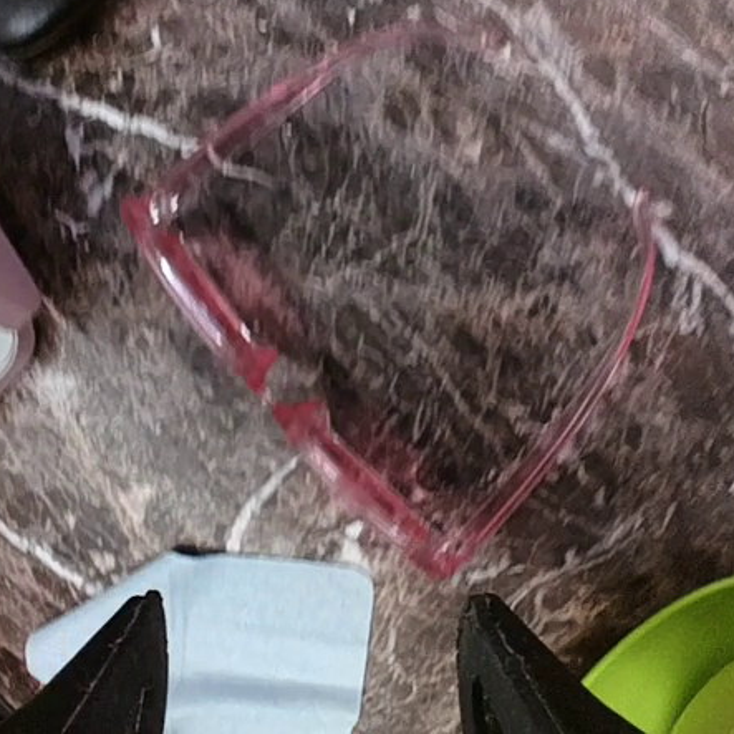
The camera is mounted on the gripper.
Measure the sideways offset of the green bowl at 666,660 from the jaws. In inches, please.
Right 5.2 in
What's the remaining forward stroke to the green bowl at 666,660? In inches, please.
1.2 in
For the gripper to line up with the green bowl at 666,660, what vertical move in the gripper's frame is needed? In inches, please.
Down 3.6 in
